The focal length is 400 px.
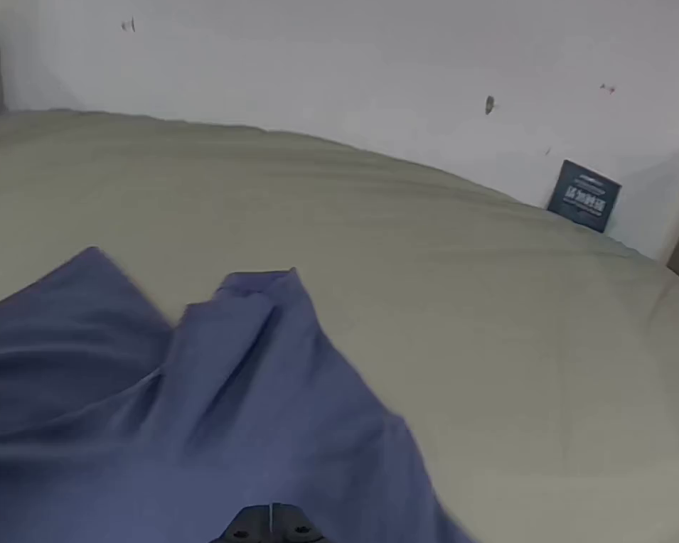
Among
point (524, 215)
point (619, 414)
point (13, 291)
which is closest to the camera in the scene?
point (13, 291)

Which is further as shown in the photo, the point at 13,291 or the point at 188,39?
the point at 188,39

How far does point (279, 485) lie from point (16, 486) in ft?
0.568

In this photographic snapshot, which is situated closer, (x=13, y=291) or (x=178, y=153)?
(x=13, y=291)

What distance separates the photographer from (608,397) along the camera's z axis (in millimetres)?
362

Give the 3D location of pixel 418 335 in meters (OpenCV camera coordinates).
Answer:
(0.077, 0.060, 0.383)

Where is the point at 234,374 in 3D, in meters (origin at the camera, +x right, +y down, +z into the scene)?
(-0.077, 0.075, 0.283)

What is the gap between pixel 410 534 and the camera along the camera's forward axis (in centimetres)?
21.4

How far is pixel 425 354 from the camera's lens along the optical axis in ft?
1.193

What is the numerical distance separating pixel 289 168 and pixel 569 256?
0.516 meters

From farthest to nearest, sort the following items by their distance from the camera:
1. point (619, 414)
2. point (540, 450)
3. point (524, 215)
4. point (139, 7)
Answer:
point (139, 7)
point (524, 215)
point (619, 414)
point (540, 450)

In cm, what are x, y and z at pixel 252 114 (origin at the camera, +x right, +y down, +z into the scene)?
(-21.6, -42.3, 101.2)

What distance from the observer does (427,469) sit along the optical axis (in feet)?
0.860

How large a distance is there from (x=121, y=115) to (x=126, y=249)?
771 mm

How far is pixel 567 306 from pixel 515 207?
0.362m

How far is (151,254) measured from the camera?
1.354 ft

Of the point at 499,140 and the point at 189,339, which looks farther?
the point at 499,140

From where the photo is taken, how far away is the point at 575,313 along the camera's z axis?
486 millimetres

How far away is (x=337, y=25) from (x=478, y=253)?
662 mm

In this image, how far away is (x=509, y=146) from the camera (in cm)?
92.6

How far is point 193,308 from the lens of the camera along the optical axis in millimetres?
334

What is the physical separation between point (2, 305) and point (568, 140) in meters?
1.119

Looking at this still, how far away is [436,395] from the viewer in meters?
0.323
